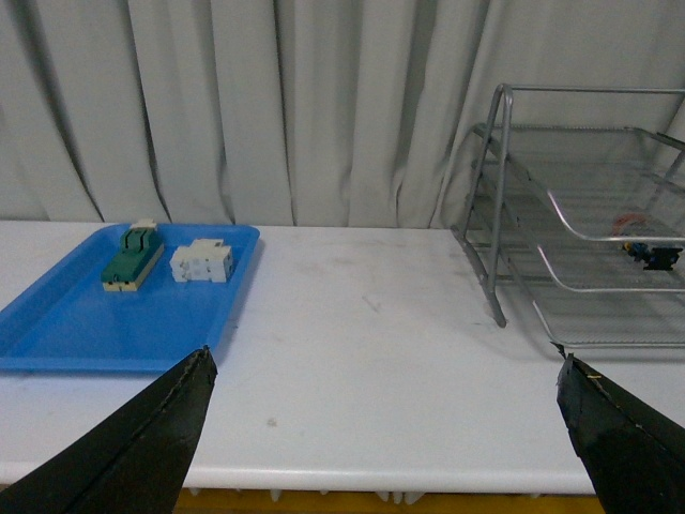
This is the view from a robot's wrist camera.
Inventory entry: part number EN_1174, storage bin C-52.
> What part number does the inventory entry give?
The part number given is EN_1174.
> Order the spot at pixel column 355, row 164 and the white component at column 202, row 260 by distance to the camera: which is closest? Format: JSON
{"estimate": "white component at column 202, row 260"}
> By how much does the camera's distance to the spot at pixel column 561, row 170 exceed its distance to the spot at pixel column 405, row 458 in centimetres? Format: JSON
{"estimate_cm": 30.7}
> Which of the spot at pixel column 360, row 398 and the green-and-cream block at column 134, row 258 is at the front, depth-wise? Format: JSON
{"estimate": "spot at pixel column 360, row 398"}
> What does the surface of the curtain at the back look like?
It is plain and hangs in vertical folds.
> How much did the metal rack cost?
Can't tell from the photo.
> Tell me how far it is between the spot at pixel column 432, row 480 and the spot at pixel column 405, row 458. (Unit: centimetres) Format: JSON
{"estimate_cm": 2.8}
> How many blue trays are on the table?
There is one blue tray on the table.
